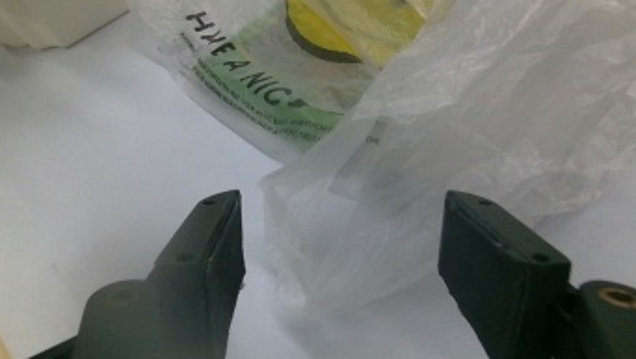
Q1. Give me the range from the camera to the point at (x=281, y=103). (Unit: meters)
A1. That's 0.228 m.

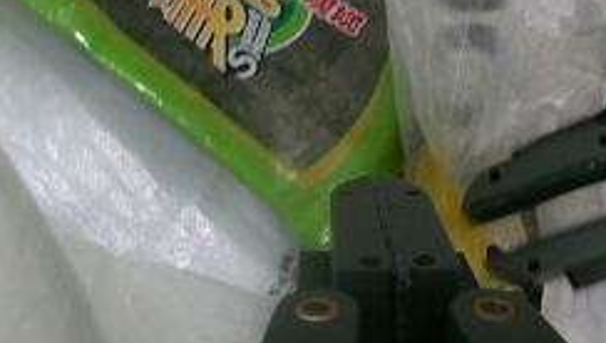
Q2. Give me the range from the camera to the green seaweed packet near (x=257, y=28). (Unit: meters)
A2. That's 0.162 m.

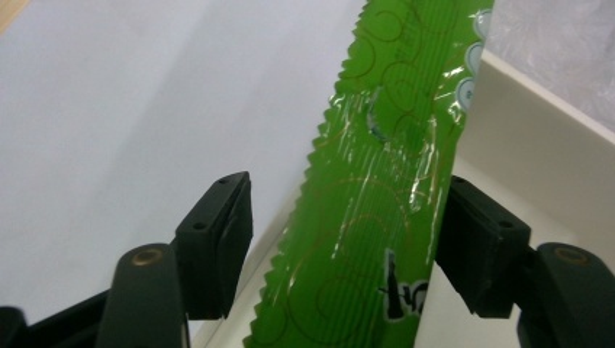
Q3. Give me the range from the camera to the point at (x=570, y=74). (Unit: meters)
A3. That's 0.222 m.

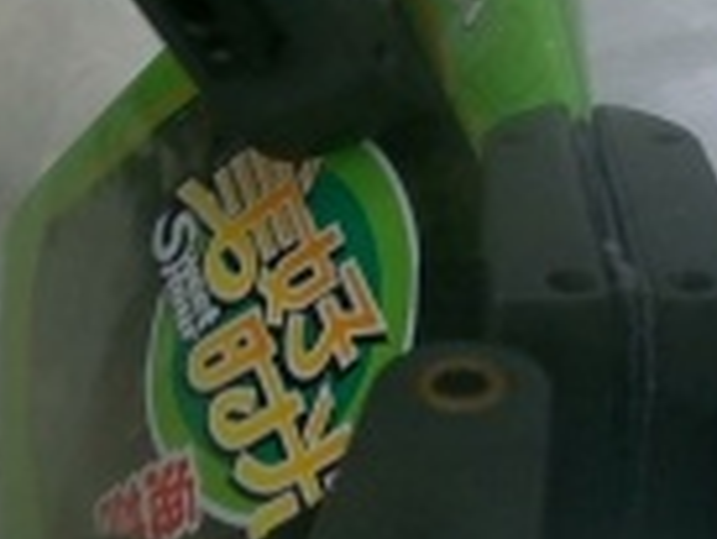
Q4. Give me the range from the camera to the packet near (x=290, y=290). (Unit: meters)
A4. That's 0.136 m.

